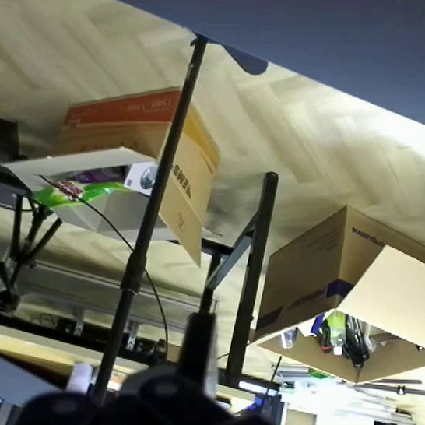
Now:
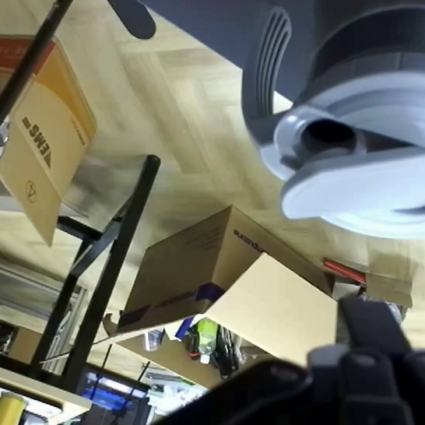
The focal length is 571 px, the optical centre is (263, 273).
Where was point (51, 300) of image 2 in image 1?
[187, 314]
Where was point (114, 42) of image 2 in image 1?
[231, 81]
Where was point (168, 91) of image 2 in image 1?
[281, 114]
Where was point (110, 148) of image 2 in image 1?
[233, 171]
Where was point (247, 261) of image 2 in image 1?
[371, 255]
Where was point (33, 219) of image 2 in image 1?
[185, 245]
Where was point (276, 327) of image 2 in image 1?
[404, 311]
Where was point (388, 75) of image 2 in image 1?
out of view
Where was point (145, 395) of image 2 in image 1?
[277, 393]
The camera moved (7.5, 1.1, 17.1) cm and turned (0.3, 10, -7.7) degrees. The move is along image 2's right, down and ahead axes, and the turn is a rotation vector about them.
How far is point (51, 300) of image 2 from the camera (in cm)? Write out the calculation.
Match in image 1: (187, 314)
Lens distortion: small
With the camera's turn undone = (187, 314) rotated by (-0.3, -10, 7.7) degrees = (77, 301)
Disparity in x = 77 − 51 = 26 px
Pixels from centre = 77 − 263 = -186 px
Depth = (focal length × move right − pixels from centre × move ahead) ÷ disparity = (571 × 7.5 − (-186) × 17.1) ÷ 26 = (4282.5 − (-3180.6)) ÷ 26 = 7463.1 ÷ 26 = 287.0 cm
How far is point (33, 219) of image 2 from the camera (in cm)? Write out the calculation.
Match in image 1: (185, 245)
Lens distortion: small
With the camera's turn undone = (185, 245) rotated by (-0.3, -10, 7.7) degrees = (85, 229)
Disparity in x = 85 − 33 = 52 px
Pixels from centre = 85 − 263 = -178 px
Depth = (focal length × move right − pixels from centre × move ahead) ÷ disparity = (571 × 7.5 − (-178) × 17.1) ÷ 52 = (4282.5 − (-3043.8)) ÷ 52 = 7326.3 ÷ 52 = 140.9 cm
